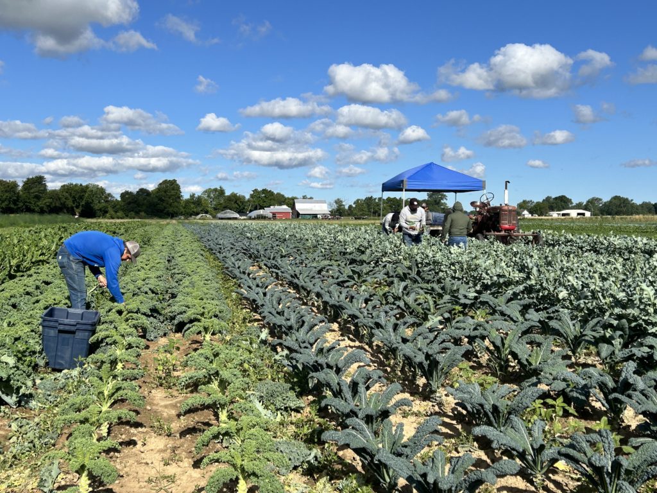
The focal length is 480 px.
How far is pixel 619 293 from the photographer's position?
5.46 meters

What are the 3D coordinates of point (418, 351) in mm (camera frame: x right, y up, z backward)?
(894, -1047, -4766)

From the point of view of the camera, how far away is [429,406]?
455 cm

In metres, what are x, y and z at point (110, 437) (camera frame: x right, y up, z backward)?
(-1.86, -1.63, -4.07)

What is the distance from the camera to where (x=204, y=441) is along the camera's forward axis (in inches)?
136

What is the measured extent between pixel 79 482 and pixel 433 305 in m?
5.01

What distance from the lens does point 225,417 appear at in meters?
3.93

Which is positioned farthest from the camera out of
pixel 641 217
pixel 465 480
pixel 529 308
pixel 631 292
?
pixel 641 217

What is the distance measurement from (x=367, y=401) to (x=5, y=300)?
253 inches

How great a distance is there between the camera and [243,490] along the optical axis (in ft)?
9.99

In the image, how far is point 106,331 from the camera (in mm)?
5395

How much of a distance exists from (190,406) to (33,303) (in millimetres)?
4838

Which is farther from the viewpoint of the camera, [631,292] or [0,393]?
[631,292]

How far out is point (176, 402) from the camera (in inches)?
190

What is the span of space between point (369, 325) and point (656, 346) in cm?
286

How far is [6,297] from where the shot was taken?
754 centimetres

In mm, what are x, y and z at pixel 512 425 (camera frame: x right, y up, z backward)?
(1304, -1264, -3375)

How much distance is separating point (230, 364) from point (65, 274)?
3097 mm

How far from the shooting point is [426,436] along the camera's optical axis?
10.4 ft

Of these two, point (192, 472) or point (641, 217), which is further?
point (641, 217)

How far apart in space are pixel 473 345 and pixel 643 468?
2.83m

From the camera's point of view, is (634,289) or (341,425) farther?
(634,289)

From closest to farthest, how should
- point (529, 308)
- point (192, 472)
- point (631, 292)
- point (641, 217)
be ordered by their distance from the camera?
point (192, 472), point (631, 292), point (529, 308), point (641, 217)
